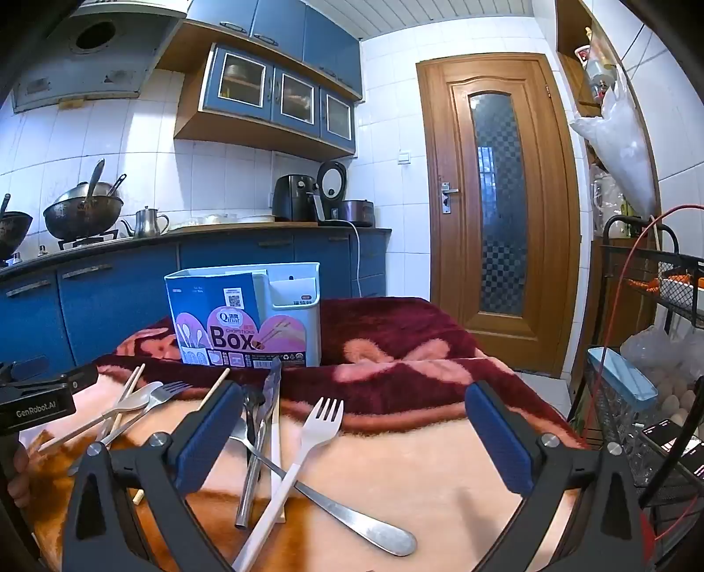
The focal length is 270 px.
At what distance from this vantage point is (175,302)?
268 millimetres

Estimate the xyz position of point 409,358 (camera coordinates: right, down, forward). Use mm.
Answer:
(72, 68, 336)

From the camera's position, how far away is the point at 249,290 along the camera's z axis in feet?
0.848

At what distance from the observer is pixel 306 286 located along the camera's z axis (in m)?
0.327

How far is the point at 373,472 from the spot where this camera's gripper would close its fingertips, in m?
0.068

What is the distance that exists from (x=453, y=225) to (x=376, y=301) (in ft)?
3.393

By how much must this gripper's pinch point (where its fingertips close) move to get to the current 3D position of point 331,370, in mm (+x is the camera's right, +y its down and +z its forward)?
(-24, 32, 150)

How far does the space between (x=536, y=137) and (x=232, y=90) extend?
4.965 feet

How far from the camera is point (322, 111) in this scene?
1.266 meters

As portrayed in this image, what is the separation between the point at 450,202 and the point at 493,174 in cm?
30.0

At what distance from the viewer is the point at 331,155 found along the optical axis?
1582 mm

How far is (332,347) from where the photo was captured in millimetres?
354

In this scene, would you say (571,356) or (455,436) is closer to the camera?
(455,436)

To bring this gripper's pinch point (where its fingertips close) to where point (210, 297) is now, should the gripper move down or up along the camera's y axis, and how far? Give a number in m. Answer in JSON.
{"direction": "up", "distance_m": 0.045}

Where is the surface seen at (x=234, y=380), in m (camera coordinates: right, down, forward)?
(-0.124, 0.078, 0.255)

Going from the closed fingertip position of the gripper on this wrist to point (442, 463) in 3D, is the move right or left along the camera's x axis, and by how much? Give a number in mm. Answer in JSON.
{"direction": "right", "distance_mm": 56}

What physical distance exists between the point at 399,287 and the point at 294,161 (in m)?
1.068

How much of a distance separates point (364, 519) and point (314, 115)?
1.637 m

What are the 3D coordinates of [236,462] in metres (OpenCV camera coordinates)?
(-0.077, 0.105, 0.146)

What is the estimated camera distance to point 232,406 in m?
0.089

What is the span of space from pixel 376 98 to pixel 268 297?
5.921 ft

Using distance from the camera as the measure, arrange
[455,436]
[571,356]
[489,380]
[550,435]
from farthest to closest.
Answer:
1. [571,356]
2. [489,380]
3. [455,436]
4. [550,435]

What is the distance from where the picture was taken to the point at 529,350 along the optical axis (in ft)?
4.151

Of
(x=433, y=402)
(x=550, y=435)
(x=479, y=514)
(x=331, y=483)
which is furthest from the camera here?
(x=433, y=402)

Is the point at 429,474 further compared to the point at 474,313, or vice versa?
the point at 474,313

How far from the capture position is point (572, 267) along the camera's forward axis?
105.0 centimetres

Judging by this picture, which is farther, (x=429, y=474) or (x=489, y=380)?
(x=489, y=380)
